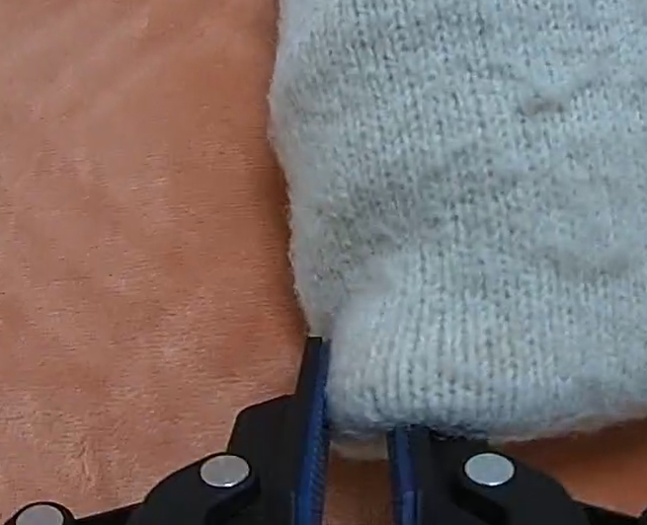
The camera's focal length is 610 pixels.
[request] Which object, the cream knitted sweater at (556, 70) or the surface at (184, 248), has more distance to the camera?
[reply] surface at (184, 248)
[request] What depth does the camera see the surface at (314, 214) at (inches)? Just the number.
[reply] 5.0
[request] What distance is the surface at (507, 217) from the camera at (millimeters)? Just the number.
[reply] 110
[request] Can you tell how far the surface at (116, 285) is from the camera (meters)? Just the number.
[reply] 0.146
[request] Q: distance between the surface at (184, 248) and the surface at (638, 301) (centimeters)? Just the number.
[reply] 10.7
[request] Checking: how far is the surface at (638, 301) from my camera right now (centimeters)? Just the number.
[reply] 11.0
